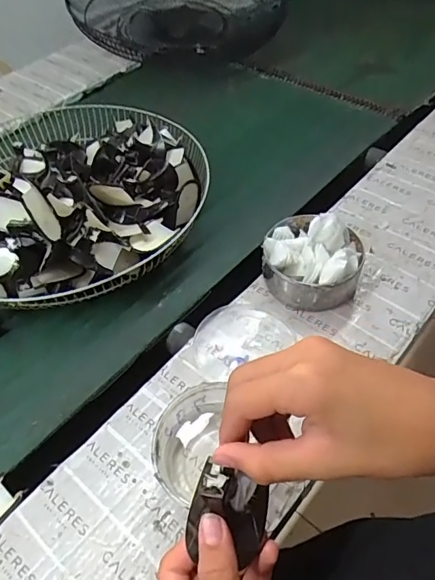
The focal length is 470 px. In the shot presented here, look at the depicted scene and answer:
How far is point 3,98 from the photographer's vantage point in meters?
0.995

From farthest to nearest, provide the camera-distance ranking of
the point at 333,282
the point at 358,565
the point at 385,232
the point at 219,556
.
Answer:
the point at 385,232 > the point at 333,282 > the point at 358,565 > the point at 219,556

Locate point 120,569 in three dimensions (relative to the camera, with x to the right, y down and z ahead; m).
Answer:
(-0.085, 0.243, 0.405)

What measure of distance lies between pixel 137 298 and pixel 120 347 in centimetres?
7.9

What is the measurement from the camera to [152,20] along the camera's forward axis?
1144 mm

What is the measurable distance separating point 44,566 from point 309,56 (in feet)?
3.670

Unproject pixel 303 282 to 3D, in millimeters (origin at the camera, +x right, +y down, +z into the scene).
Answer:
(102, -9, 555)

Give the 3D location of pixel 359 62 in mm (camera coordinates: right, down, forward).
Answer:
(336, -539, 1118)

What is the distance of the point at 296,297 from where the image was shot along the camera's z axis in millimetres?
562

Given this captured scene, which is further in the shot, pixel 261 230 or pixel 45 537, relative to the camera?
pixel 261 230

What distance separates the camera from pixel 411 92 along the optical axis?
1213 millimetres

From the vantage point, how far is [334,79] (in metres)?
1.183

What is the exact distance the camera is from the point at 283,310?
58.3 centimetres

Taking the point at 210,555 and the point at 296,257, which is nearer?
the point at 210,555

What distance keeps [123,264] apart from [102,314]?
8.0 centimetres

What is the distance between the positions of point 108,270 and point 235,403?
0.349 m

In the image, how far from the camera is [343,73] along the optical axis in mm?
1162

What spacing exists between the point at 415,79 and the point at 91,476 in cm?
115.4

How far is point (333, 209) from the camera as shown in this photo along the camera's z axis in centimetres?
70.8

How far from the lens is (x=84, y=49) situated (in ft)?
3.573

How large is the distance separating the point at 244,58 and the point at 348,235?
2.206 feet

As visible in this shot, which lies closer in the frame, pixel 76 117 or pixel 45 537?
pixel 45 537

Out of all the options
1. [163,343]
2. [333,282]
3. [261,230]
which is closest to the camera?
[333,282]
